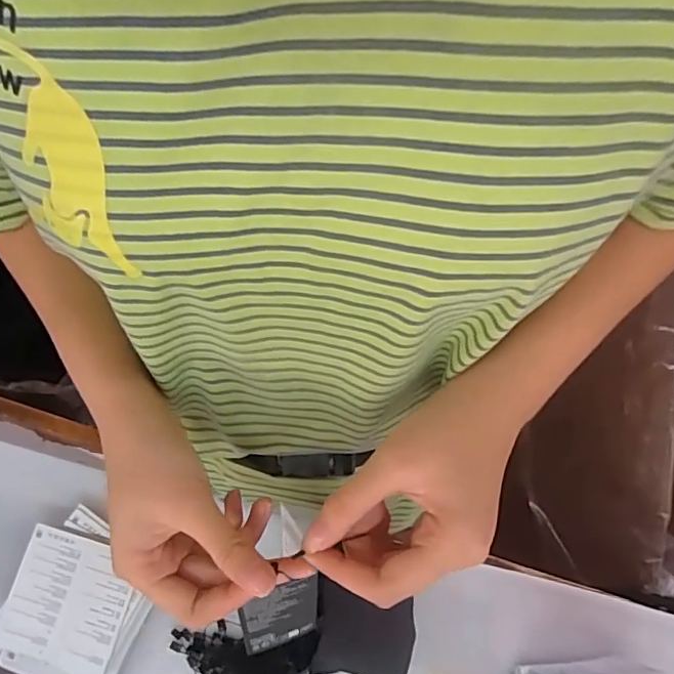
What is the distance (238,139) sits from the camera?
8.18 inches

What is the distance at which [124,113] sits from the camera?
0.204 m

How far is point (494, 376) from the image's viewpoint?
0.273m

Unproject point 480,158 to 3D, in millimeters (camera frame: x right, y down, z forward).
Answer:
(43, -53, 198)

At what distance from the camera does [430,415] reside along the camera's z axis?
259 millimetres

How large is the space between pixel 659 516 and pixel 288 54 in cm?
73.4

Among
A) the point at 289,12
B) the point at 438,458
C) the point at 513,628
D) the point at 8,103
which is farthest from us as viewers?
the point at 513,628

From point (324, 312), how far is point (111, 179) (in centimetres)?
9.8

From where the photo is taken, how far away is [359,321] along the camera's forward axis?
0.252 m

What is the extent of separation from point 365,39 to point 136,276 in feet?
0.385

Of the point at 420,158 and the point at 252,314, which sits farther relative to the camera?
the point at 252,314

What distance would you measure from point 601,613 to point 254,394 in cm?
41.5

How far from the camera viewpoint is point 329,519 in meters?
0.255

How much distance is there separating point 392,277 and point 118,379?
0.161m

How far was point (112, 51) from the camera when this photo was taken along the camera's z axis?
0.643 ft

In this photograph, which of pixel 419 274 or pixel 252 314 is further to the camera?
pixel 252 314

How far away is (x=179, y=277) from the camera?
0.780 feet

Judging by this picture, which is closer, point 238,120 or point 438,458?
point 238,120

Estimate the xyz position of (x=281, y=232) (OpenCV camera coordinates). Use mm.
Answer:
(-23, -38, 225)

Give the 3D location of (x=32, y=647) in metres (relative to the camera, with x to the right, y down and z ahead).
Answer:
(-0.257, 0.260, 0.419)

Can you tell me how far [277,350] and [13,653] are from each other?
381 millimetres

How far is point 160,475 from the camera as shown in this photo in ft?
0.856

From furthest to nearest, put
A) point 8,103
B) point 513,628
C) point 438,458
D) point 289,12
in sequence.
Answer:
point 513,628 > point 438,458 > point 8,103 > point 289,12
